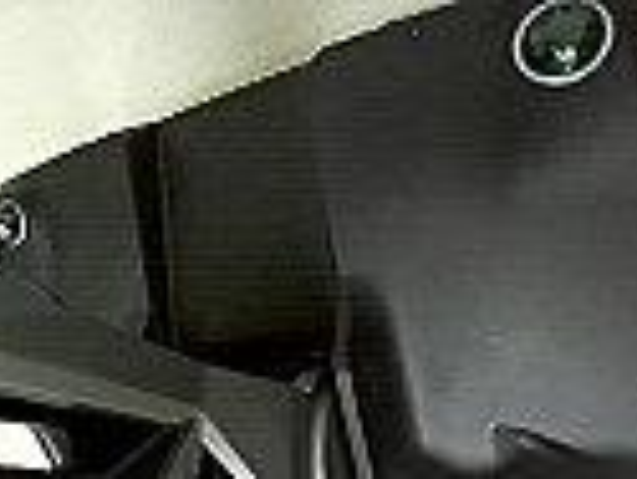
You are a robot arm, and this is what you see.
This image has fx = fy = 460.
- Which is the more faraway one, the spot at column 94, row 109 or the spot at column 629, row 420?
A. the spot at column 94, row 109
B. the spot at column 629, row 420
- A
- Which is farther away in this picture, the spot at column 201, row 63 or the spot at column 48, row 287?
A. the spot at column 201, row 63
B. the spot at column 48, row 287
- A
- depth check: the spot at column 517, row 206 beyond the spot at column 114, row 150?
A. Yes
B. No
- B
